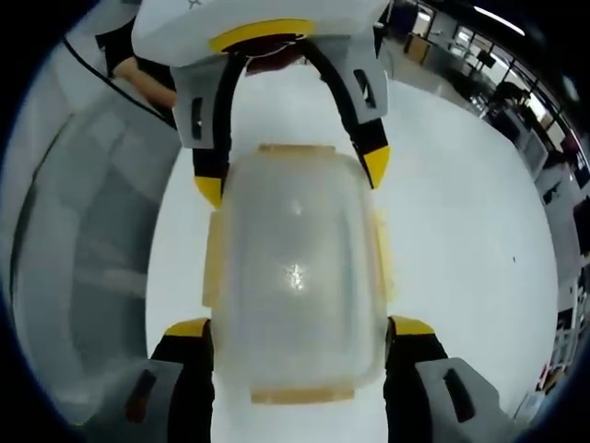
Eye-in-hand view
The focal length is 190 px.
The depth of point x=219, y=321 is 128 millimetres.
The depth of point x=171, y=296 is 165 millimetres.
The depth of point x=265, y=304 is 137 millimetres.
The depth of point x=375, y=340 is 125 millimetres.
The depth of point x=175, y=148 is 243 millimetres.
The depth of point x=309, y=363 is 120 millimetres.
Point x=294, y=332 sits 130 millimetres from the camera.
